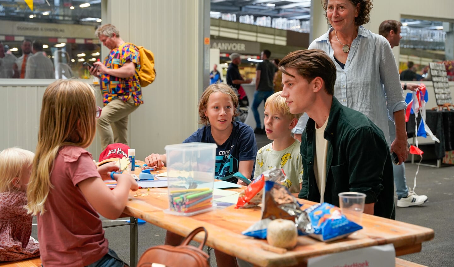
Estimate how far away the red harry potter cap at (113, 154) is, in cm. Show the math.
Opposite edges: (99, 156), (129, 147)
Real span ≈ 20.8 cm
Span in pixels = √((129 − 99)² + (156 − 147)²) = 31 px
Focal length ≈ 490 px
Distance = focal length × real span / span in pixels = 490 × 20.8 / 31 = 328.8 cm
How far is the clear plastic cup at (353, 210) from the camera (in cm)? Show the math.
Opposite edges: (357, 192), (357, 223)
Real span ≈ 10.1 cm
Span in pixels = 223 − 192 = 31 px
Distance = focal length × real span / span in pixels = 490 × 10.1 / 31 = 159.6 cm
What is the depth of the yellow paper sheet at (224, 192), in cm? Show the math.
Opposite edges: (213, 189), (239, 192)
Real span ≈ 11.6 cm
Span in pixels = √((239 − 213)² + (192 − 189)²) = 26 px
Distance = focal length × real span / span in pixels = 490 × 11.6 / 26 = 218.6 cm
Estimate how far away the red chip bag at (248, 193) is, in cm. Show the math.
Opposite edges: (235, 207), (264, 179)
Real span ≈ 15.6 cm
Span in pixels = √((264 − 235)² + (207 − 179)²) = 40 px
Distance = focal length × real span / span in pixels = 490 × 15.6 / 40 = 191.1 cm
